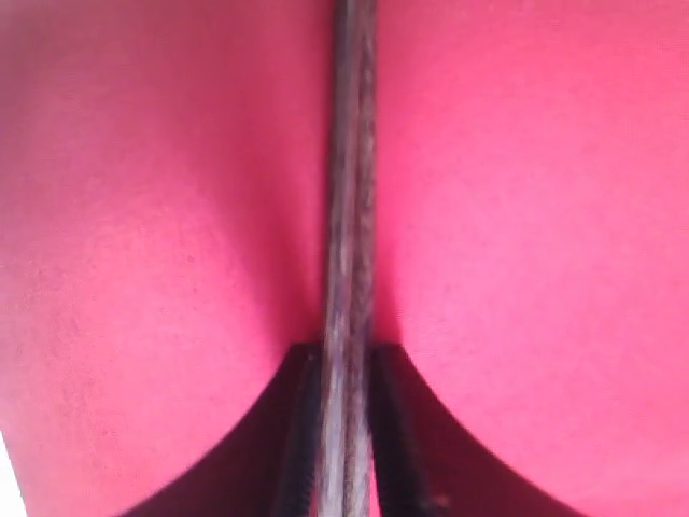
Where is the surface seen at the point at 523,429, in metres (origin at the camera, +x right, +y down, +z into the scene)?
(0.040, 0.042, 0.119)

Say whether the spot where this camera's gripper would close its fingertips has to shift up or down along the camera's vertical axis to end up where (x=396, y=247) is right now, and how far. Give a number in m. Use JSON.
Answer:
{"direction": "up", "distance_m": 0.030}

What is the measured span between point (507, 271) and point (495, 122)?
3.1cm

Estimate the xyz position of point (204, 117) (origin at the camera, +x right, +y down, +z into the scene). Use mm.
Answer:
(-28, -24, 108)

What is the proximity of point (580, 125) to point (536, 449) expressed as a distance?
71mm

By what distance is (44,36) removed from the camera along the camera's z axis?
106 millimetres

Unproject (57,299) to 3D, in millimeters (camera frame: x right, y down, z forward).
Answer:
(-63, 14, 118)

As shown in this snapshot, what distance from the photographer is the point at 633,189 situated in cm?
10.7

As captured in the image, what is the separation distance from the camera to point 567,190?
10.8cm

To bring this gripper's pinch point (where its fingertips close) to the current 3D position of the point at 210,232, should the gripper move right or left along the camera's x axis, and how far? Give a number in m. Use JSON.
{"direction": "left", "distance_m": 0.028}

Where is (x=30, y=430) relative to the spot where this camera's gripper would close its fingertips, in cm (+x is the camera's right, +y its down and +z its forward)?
(-7.3, 1.3, 0.5)

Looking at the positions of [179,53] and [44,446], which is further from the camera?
[44,446]

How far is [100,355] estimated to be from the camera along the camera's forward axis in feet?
0.396

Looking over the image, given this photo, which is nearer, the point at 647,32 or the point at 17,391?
the point at 647,32

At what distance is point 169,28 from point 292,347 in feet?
0.226

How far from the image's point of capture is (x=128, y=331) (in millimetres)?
119

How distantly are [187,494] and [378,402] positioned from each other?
44 mm

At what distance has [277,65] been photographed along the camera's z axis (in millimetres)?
105

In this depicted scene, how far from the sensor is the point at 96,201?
0.113 m

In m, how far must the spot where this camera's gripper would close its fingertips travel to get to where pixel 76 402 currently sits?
0.061

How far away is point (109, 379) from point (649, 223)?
121mm

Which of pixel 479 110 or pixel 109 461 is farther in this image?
pixel 109 461

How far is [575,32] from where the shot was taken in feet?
0.334

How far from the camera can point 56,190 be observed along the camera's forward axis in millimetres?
113

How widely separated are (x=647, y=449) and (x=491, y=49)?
93mm
